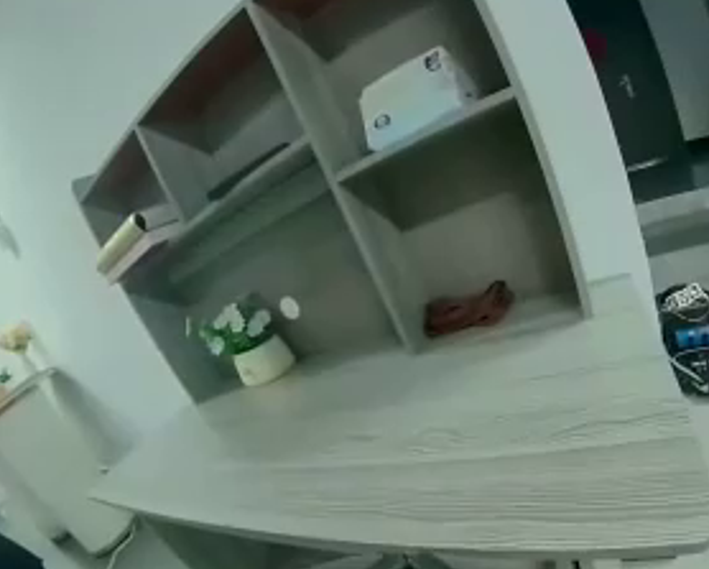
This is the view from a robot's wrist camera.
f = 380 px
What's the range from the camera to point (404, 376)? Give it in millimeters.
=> I'd estimate 499 millimeters.
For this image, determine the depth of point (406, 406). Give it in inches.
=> Somewhere near 16.5 inches.
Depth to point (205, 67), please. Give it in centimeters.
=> It's 58.4 centimeters away.
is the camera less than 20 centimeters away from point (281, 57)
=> No
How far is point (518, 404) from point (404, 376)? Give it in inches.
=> That's roughly 7.8 inches.
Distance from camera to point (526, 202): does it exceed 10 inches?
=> Yes
